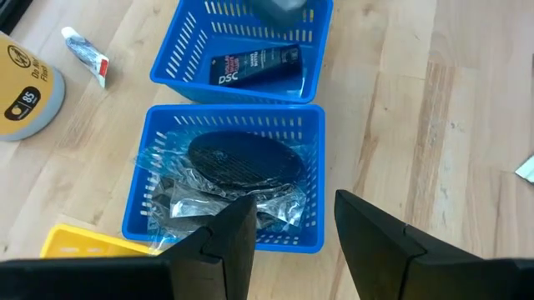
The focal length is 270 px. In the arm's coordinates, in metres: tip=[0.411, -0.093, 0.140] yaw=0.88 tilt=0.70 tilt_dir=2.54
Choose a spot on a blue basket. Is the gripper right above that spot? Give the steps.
Blue basket: pixel (215, 29)
Going straight down, the gripper lands at: (292, 222)
Gap right in the image ≈ -0.082 m
Gap up in the image ≈ 0.223 m
Image right, in the arm's axes = (cos(yaw), sin(yaw)) = (cos(0.88), sin(0.88)) = (0.637, 0.771)
Image up, in the arm's axes = (-sin(yaw), cos(yaw)) = (-0.771, 0.637)
Move = gap right × image right + gap up × image up = -0.082 × (0.637, 0.771) + 0.223 × (-0.771, 0.637) = (-0.224, 0.079) m
Goal = tip + move = (0.411, -0.093) + (-0.224, 0.079) = (0.187, -0.014) m
Distance to move = √((-0.224)² + 0.079²) = 0.238 m
Lined up (within 0.02 m)? 0.238 ≥ 0.02, so no
